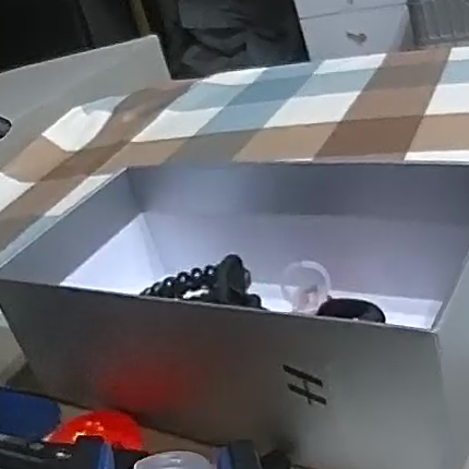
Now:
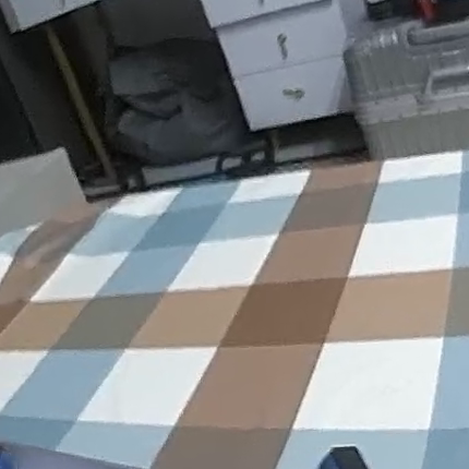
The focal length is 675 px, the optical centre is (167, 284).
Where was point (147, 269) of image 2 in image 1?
[242, 116]
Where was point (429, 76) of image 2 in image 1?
out of view
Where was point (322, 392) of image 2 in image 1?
hidden
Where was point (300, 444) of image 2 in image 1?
hidden
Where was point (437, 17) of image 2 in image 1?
out of view
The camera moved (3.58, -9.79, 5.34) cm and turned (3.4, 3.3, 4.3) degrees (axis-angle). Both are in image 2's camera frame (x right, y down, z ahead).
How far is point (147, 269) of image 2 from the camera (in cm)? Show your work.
In image 1: (242, 116)
Lens distortion: too large to triangulate
Depth: about 50.1 cm
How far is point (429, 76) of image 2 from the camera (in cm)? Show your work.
In image 1: out of view, so can't triangulate
Depth: about 128.1 cm
